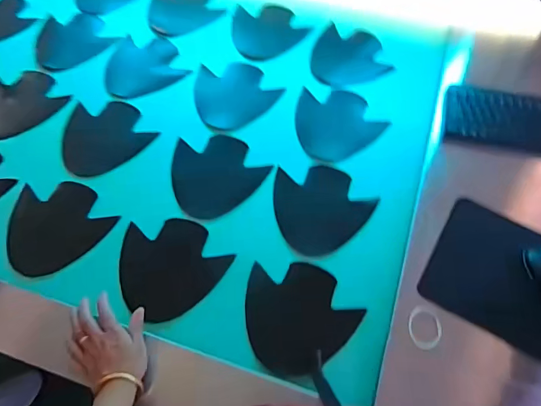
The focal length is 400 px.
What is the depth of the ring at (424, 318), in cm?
64.1
